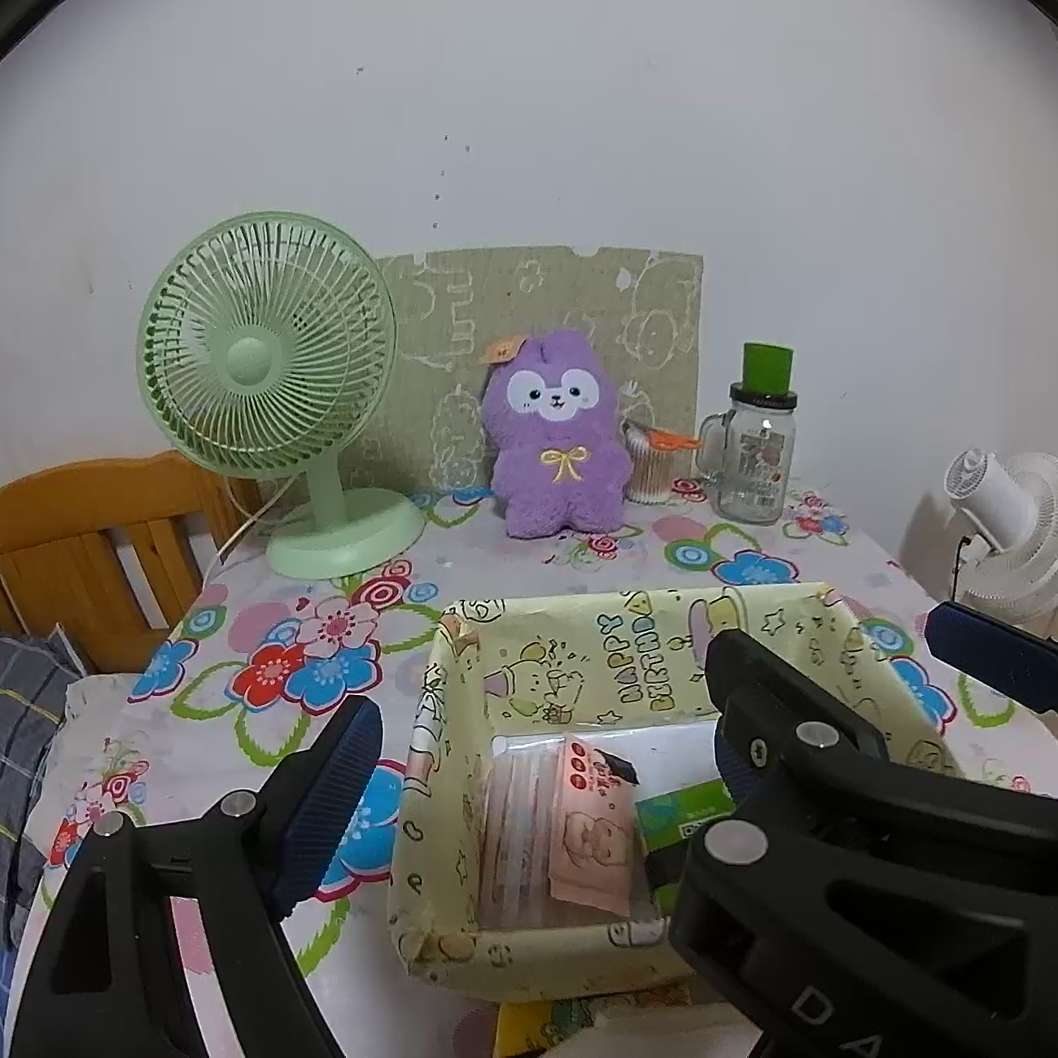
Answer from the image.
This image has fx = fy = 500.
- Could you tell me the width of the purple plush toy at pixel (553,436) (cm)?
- 13.6 cm.
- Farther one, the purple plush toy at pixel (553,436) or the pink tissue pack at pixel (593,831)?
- The purple plush toy.
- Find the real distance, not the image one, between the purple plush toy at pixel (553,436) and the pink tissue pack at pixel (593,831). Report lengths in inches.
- 13.8 in.
